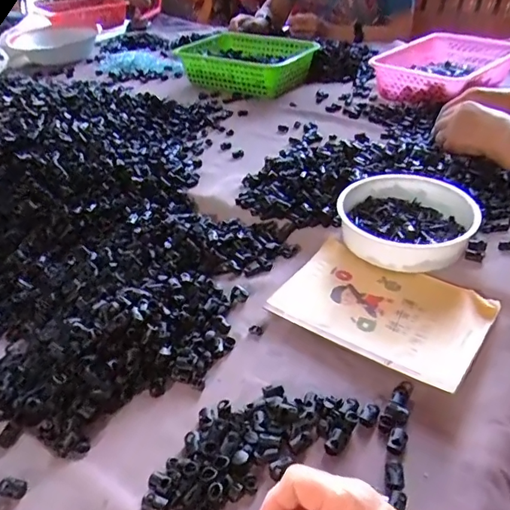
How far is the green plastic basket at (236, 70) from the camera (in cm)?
106.5
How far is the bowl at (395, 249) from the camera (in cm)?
57.4
